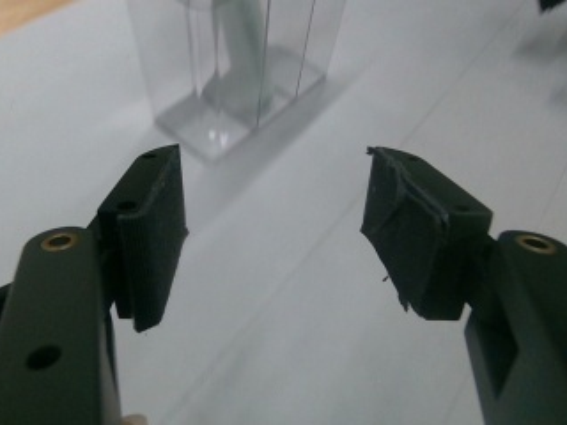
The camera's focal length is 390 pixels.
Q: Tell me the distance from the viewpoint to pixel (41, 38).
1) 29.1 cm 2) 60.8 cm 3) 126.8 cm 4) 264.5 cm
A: 1
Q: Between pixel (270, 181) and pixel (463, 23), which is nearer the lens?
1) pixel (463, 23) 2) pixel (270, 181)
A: 2
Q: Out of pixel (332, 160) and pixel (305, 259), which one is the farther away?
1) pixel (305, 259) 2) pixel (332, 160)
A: 2
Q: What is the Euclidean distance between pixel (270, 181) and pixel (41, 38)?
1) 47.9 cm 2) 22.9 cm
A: 2
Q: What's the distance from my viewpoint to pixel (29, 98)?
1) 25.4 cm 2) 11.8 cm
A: 1
